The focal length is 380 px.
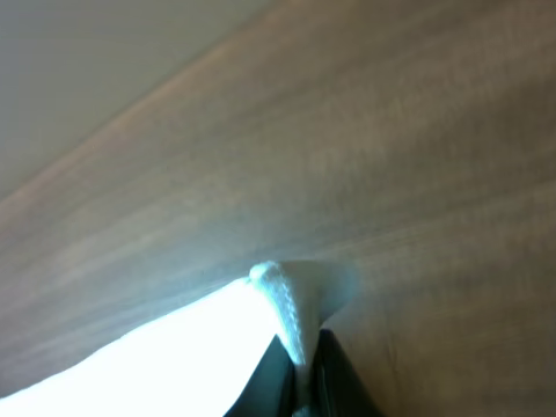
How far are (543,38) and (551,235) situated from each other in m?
0.110

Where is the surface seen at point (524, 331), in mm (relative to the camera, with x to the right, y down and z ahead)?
(116, 58, 166)

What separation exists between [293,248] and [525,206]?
13.9cm

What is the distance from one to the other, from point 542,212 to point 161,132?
0.323 metres

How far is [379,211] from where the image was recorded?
0.735 feet

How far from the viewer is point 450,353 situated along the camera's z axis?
0.600 feet

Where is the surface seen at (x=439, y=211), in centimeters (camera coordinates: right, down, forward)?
(9.1, 0.2, 20.3)

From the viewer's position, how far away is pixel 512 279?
174 millimetres

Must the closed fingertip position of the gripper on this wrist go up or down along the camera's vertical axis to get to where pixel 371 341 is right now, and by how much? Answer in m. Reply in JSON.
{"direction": "down", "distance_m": 0.040}

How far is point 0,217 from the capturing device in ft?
1.762

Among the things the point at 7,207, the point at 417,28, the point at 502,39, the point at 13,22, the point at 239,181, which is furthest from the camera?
the point at 7,207

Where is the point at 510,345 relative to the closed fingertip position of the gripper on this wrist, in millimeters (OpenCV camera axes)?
(102, 31, 74)

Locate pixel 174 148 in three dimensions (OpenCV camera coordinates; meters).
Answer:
(-0.095, -0.055, 0.357)

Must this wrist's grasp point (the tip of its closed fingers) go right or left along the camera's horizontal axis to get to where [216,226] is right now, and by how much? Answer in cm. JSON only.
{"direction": "left", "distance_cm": 5.6}

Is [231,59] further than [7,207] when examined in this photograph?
No

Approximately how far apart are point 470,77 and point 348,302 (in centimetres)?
15.2

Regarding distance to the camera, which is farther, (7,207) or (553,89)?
(7,207)

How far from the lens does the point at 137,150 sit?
1.283ft

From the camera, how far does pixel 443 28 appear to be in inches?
9.03

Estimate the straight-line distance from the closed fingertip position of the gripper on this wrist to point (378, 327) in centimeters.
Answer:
12.7

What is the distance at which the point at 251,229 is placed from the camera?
0.914 feet

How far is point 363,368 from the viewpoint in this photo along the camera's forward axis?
0.206m

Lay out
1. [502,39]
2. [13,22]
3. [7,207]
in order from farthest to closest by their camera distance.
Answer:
[7,207] > [13,22] > [502,39]

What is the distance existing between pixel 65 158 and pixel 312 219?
36.4 centimetres

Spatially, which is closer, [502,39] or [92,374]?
[502,39]

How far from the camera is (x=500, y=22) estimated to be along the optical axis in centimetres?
20.9

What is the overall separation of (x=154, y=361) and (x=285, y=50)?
26.7 cm
